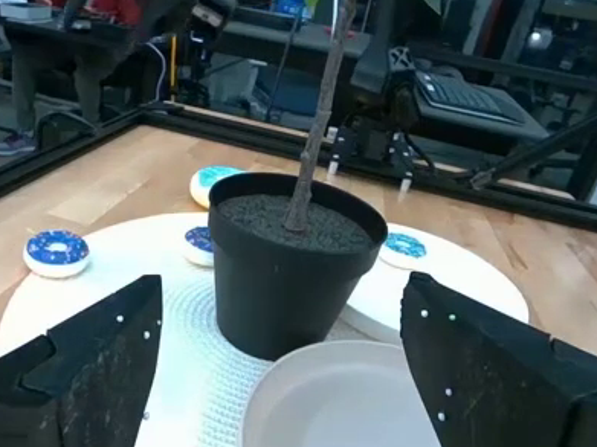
Q1. Would the blue-iced donut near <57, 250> be narrow enough to fit between fingers spread 2.6 centimeters apart? Write 1 for yes and 0 for no.
A1. 0

Q2. From what you can see on screen, is the white plate near <335, 421> up or down from the blue-iced donut?
A2. Down.

Q3. vertically in the picture, does the matte black round pot near <284, 284> go down or up to reach the white plate near <335, 421>?
A3. Down.

Q4. Toward which side of the frame must the white plate near <335, 421> be moved to get to the blue-iced donut? Say left or right.
A4. Left.

